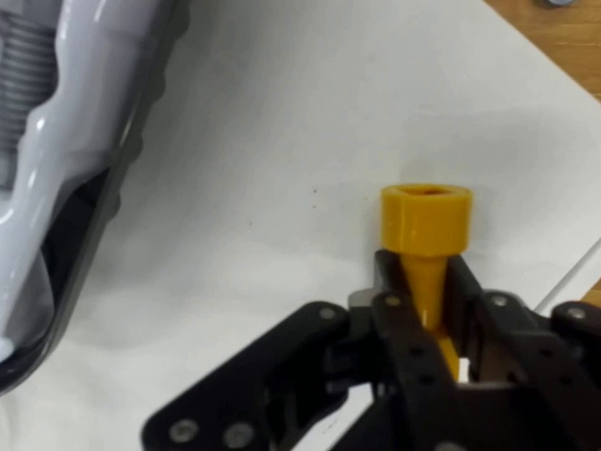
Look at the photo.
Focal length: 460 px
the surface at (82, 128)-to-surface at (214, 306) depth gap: 73 millimetres
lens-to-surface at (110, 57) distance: 108 millimetres
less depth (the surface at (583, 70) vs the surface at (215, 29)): the surface at (215, 29)
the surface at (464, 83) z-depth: 151 millimetres
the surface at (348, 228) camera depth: 170 millimetres
